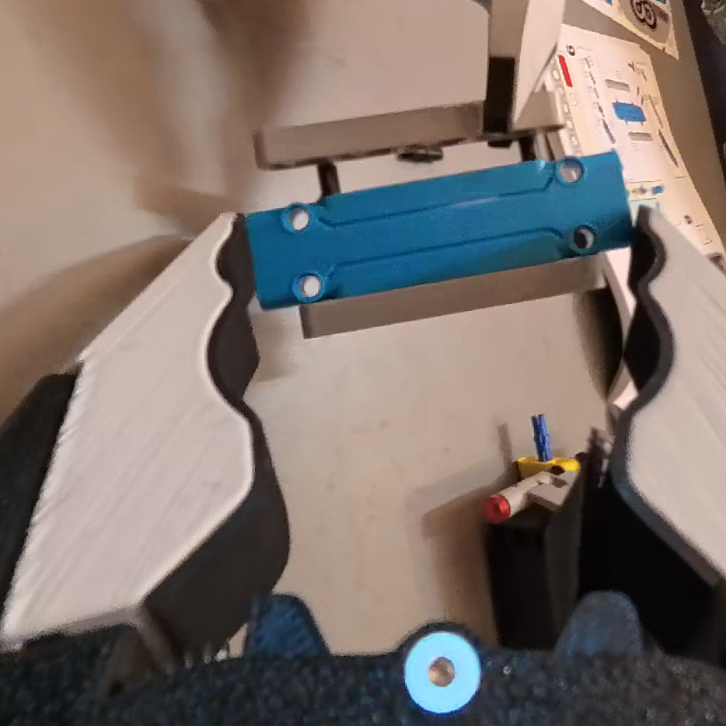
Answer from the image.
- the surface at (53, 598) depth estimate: 7.0 centimetres
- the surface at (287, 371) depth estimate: 17.7 centimetres
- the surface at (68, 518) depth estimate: 7.7 centimetres
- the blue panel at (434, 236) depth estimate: 13.4 centimetres
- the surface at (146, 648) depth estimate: 7.0 centimetres
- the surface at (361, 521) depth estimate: 18.9 centimetres
